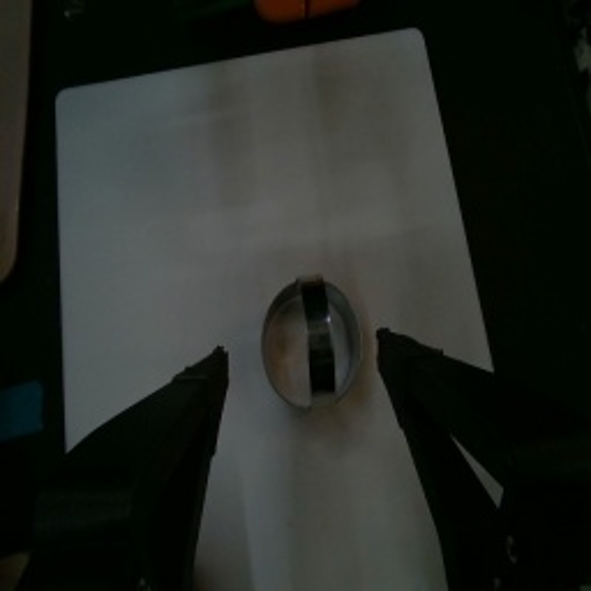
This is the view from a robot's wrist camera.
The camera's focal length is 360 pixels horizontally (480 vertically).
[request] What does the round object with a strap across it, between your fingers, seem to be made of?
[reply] Shiny metal
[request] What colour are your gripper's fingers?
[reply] Your gripper's fingers are black.
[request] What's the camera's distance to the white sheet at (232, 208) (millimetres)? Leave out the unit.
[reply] 269
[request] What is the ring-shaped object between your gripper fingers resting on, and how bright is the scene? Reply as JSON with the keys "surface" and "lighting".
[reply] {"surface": "pale flat sheet or board", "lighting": "dim"}
